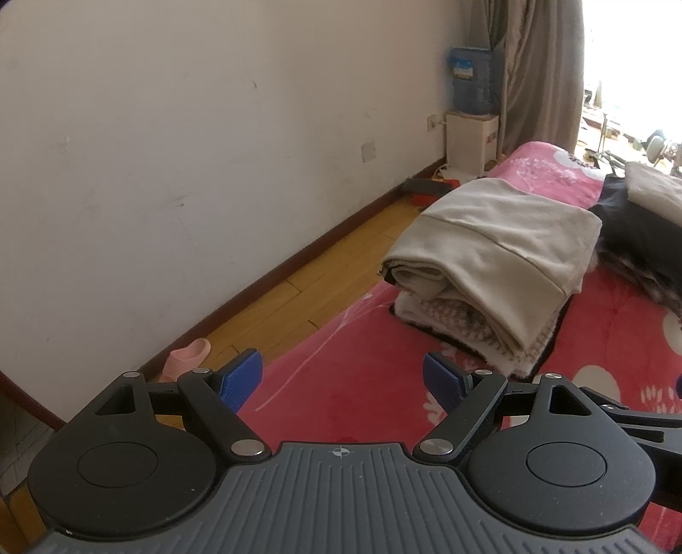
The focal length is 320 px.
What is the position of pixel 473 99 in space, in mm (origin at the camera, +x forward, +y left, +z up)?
(1359, -675, 952)

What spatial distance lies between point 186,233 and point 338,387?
0.780 metres

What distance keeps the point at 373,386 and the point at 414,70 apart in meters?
1.405

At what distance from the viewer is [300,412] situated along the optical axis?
0.366m

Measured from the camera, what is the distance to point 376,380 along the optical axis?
37.6 cm

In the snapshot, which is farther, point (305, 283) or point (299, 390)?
point (305, 283)

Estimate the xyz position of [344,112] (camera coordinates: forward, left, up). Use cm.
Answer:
(108.9, -0.5, 64.6)

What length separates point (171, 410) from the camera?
0.085 meters

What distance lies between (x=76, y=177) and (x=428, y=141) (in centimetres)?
152.5

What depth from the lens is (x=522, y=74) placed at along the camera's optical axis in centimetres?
122.8

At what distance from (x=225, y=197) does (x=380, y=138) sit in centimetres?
71.7

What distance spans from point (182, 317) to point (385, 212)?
0.999m

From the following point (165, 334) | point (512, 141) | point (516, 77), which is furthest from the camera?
point (512, 141)

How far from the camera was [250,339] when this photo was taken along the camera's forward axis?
1.065 metres

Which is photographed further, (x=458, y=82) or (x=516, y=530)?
(x=458, y=82)

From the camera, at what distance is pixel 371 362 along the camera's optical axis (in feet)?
1.305

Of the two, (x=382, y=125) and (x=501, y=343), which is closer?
(x=501, y=343)

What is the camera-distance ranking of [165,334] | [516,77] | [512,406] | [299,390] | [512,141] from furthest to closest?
[512,141] > [516,77] > [165,334] > [299,390] > [512,406]

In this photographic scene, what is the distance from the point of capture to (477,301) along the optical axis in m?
0.295

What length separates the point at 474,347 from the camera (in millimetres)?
338

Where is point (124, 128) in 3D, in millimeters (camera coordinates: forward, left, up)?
(632, 582, 414)

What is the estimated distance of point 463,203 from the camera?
0.409m

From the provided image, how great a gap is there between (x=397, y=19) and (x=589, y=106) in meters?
1.400
